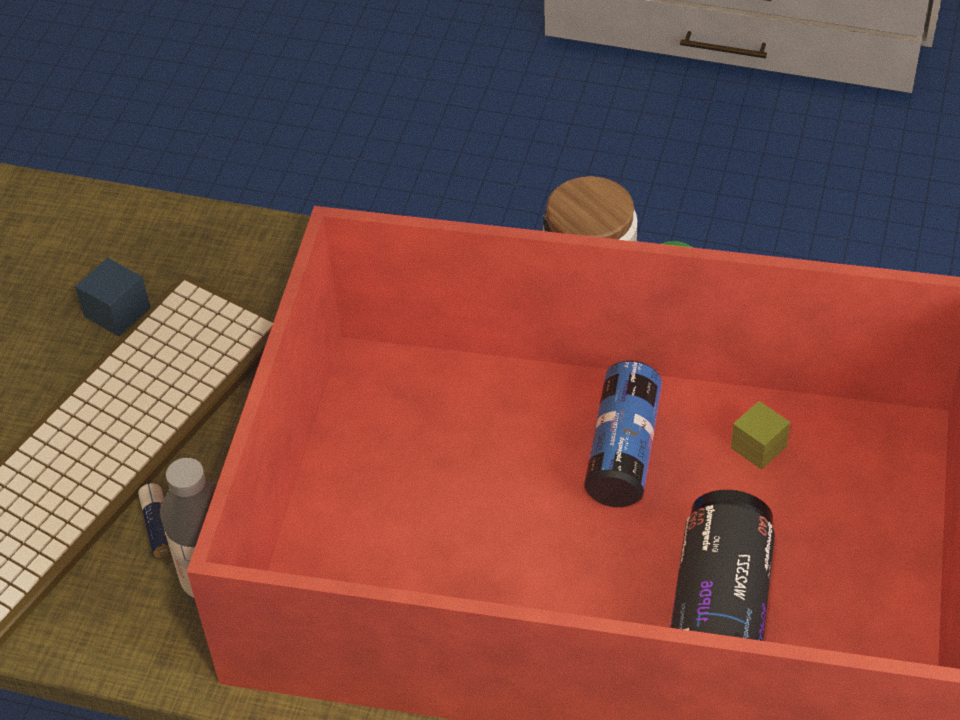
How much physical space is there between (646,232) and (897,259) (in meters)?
0.425

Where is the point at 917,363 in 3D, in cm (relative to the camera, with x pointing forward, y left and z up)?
(166.5, -39.4, -0.3)

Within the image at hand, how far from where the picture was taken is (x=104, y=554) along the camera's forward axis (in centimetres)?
164.5

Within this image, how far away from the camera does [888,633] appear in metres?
1.557

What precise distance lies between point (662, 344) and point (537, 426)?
5.45 inches

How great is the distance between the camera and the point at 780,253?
10.285 ft

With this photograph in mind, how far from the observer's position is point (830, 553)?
5.284 ft

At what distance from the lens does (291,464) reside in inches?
65.38

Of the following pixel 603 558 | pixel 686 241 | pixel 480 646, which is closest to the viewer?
pixel 480 646

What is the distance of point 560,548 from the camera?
1626 millimetres

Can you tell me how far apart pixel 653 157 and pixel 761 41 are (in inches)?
12.05

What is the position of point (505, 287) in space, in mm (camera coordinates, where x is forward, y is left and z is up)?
(1693, -23, 66)

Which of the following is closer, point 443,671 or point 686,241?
point 443,671

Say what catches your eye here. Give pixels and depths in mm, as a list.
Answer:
- keyboard [117, 434]: 1711 mm
- block [760, 435]: 1651 mm

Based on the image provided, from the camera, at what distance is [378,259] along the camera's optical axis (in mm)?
1697

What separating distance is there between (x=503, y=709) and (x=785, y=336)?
1.427 feet

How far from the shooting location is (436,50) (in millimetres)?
3508

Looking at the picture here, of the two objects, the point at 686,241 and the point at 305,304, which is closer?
the point at 305,304
